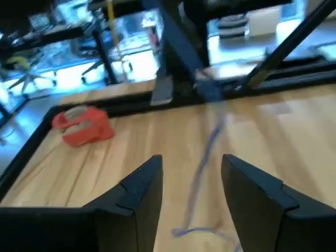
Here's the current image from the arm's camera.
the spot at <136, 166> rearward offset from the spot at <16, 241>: 0.382 metres
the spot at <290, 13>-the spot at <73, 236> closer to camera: the spot at <73, 236>
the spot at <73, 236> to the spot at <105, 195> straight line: 0.031 metres
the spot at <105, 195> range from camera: 0.066 metres
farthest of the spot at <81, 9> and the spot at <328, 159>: the spot at <81, 9>
